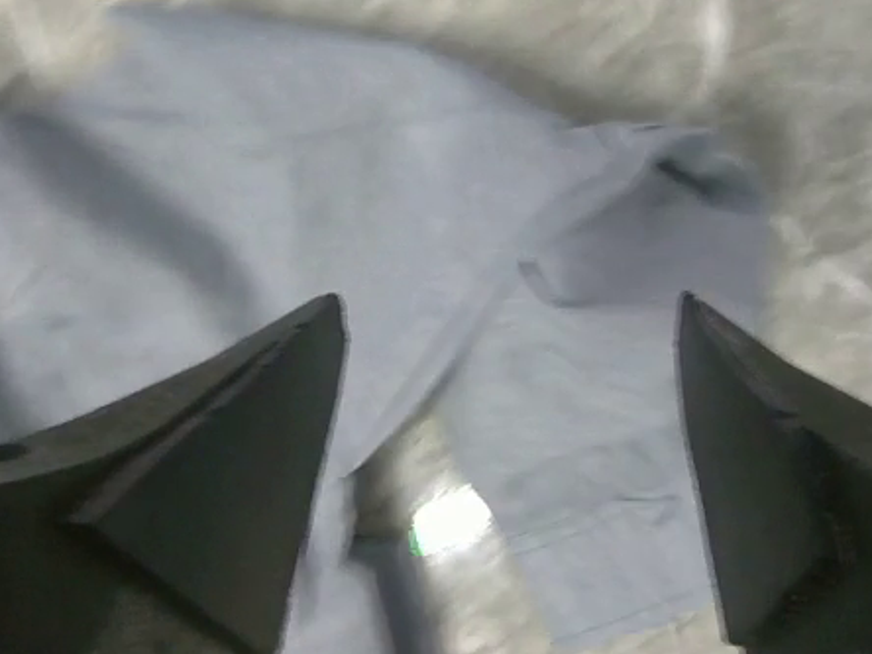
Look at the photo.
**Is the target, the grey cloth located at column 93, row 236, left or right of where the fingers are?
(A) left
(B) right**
A

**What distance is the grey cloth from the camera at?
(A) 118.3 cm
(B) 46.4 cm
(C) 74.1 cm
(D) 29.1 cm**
D

